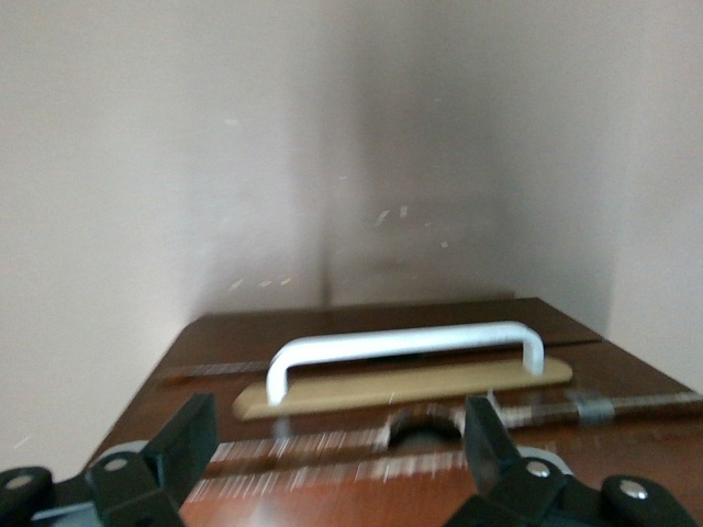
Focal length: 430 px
Q: Work out how far the white bar handle seen at (406, 342) is from the camera's viewpoint.
A: Roughly 238 mm
Q: Find the distance between the spot at pixel (415, 369) and the camera.
A: Roughly 259 mm
Q: What is the depth value of the spot at pixel (299, 82)?
A: Roughly 349 mm
